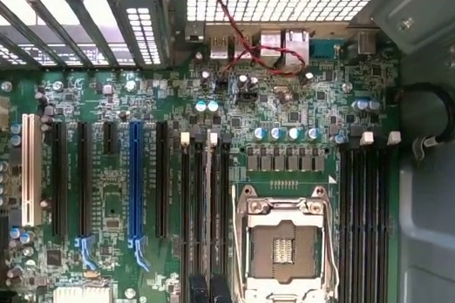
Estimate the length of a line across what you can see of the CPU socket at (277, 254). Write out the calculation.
Real size ≈ 7.4 cm
Edges: (235, 254), (329, 254)
Size in the image = 329 − 235 = 94 px
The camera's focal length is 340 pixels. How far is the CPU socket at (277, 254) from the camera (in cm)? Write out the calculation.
Depth = focal length × real size ÷ size in the image = 340 × 7.4 ÷ 94 = 26.8 cm
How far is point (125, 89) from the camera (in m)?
0.271
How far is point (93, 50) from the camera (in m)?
0.238
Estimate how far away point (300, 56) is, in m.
0.239
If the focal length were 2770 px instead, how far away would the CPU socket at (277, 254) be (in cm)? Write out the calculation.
Depth = focal length × real size ÷ size in the image = 2770 × 7.4 ÷ 94 = 218.1 cm
